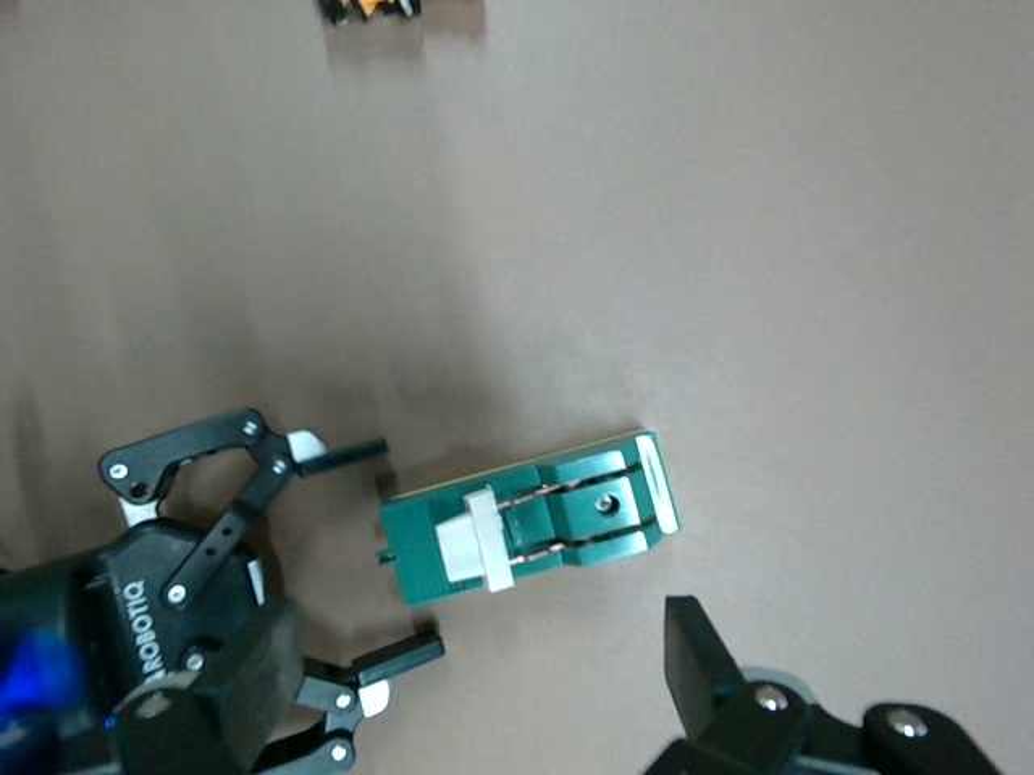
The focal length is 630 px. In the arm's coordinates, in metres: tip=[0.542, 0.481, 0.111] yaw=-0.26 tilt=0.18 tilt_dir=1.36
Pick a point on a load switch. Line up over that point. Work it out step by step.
Load switch: pixel (525, 523)
Going straight down, the gripper lands at: (493, 557)
Offset right in the image ≈ 0.013 m
Offset up in the image ≈ 0.011 m
Image right, in the arm's axes = (cos(yaw), sin(yaw)) = (cos(-0.26), sin(-0.26)) = (0.966, -0.257)
Image up, in the arm's axes = (-sin(yaw), cos(yaw)) = (0.257, 0.966)
Move = offset right × image right + offset up × image up = 0.013 × (0.966, -0.257) + 0.011 × (0.257, 0.966) = (0.015, 0.007) m
New position = tip + move = (0.542, 0.481) + (0.015, 0.007) = (0.557, 0.488) m
Length of the move = √(0.015² + 0.007²) = 0.017 m
Already lined up (within 0.02 m)? 0.017 < 0.02, so yes
